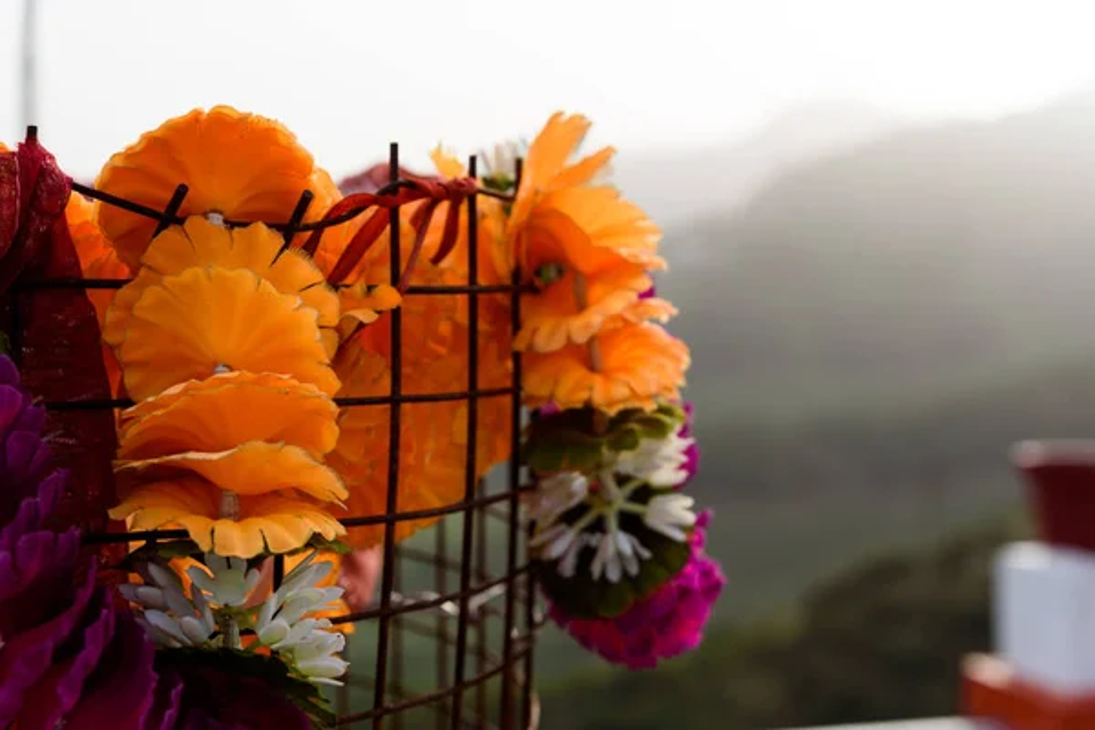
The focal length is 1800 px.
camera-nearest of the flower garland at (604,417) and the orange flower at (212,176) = the orange flower
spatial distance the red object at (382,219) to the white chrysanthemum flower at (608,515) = 157 mm
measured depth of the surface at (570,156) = 630 mm
